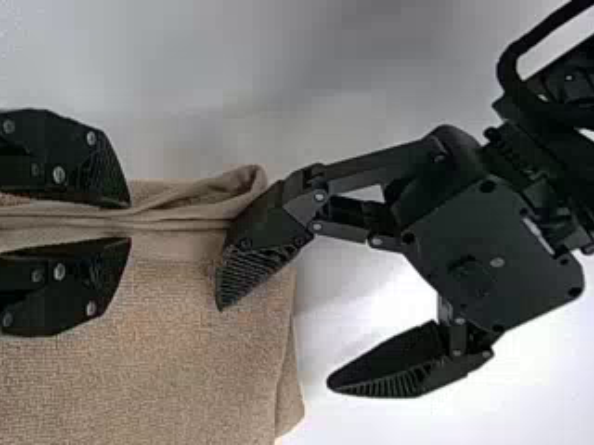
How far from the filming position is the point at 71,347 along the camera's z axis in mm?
217

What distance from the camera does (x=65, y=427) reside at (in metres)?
0.22

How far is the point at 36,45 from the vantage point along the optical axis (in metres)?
0.19

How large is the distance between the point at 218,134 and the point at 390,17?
118 mm

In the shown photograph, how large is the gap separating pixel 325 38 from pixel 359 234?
0.382 feet

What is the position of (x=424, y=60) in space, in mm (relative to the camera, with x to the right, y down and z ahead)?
(75, -97, 245)

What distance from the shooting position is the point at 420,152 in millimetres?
175

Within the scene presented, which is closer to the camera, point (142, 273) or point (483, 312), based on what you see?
point (483, 312)

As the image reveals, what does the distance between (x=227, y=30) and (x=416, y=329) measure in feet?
0.66

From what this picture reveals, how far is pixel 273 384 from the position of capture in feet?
0.88

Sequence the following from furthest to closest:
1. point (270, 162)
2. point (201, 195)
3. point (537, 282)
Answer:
point (270, 162)
point (201, 195)
point (537, 282)

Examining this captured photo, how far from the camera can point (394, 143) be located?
0.841ft

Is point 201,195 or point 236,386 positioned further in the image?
point 236,386

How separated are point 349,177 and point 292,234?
0.04m

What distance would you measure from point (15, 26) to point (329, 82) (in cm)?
16.2

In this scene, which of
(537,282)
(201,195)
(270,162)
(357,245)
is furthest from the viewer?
(357,245)

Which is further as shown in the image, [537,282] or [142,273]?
[142,273]

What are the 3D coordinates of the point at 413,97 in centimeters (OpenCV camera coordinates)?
(7.0, -7.6, 25.0)

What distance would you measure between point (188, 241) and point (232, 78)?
3.62 inches

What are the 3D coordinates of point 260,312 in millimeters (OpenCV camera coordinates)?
(-22, 54, 240)

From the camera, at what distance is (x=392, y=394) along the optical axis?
24.2 cm

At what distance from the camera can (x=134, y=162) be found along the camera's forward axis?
0.21 metres

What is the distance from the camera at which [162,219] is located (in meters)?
0.20
